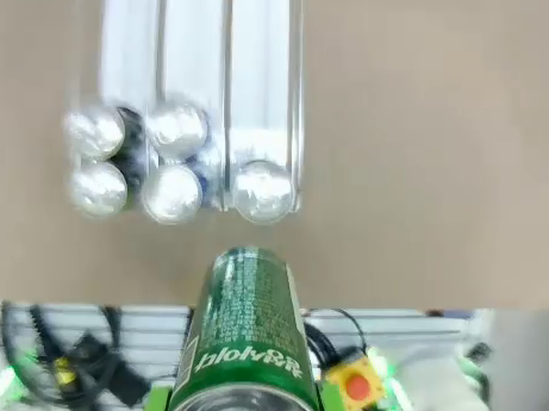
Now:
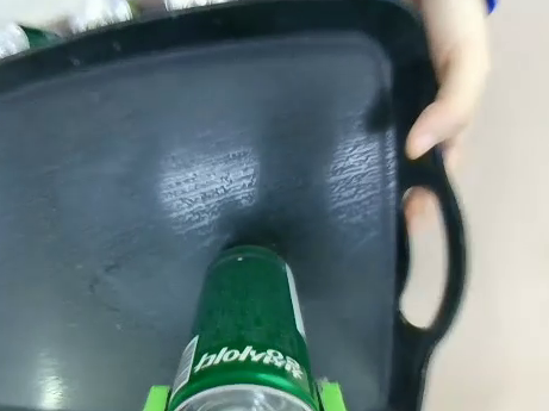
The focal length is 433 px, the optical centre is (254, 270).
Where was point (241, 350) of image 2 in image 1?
moved
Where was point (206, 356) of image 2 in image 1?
on the gripper
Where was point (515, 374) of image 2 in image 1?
[493, 244]
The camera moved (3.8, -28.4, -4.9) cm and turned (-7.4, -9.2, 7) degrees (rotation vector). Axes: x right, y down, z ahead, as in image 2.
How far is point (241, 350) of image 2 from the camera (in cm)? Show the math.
In image 1: it moved, so can't triangulate
Depth ≈ 12.6 cm
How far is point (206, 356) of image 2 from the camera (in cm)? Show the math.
In image 1: it moves with the camera, so can't triangulate
Depth ≈ 12.9 cm
